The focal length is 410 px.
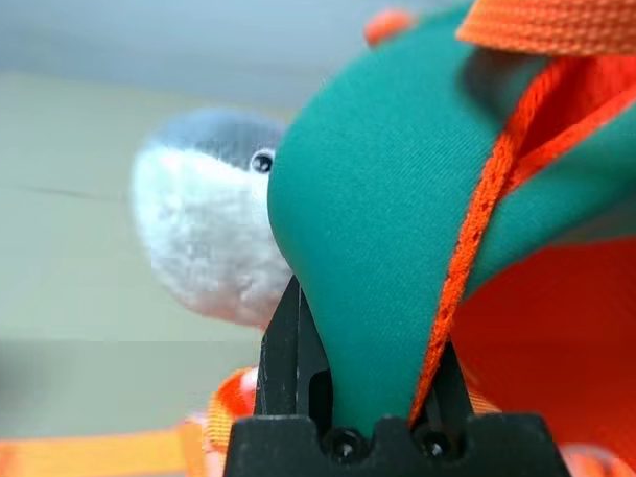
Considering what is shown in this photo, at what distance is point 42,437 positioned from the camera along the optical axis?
23.3 centimetres

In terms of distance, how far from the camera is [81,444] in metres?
0.232

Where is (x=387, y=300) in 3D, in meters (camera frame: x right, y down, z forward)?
(0.012, 0.011, 0.072)

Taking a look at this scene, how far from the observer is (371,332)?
0.074 metres

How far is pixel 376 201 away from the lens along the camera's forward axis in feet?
0.238

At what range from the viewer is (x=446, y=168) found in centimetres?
6.7

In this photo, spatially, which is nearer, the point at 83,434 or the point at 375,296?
the point at 375,296

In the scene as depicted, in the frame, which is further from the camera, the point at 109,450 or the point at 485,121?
the point at 109,450

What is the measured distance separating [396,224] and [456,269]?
1.2 centimetres

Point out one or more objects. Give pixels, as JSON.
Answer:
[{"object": "shark charm", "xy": [209, 236]}]

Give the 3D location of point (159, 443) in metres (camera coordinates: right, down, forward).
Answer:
(-0.093, 0.120, 0.237)

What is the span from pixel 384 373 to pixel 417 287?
0.056ft

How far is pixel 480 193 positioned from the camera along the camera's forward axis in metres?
0.065

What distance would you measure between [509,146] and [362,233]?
0.027m

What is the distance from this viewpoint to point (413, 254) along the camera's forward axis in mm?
70

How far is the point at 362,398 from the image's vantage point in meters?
0.076

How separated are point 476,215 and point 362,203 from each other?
0.019 m
